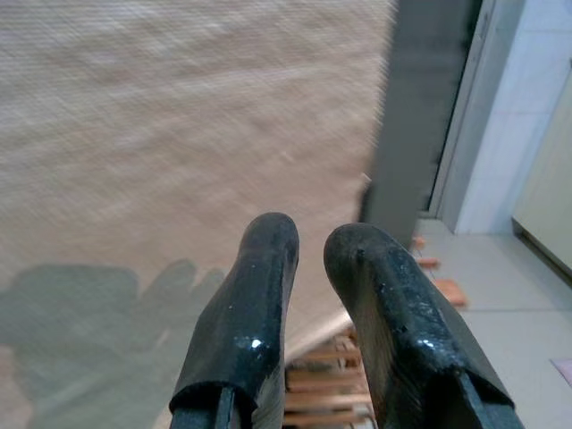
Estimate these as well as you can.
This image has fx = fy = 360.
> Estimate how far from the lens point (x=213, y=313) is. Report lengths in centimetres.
6 cm
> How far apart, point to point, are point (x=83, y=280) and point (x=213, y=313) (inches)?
5 in
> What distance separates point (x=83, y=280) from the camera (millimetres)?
165 mm
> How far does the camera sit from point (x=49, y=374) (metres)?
0.18 m
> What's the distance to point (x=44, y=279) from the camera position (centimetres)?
16 cm
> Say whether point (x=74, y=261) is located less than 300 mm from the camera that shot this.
yep
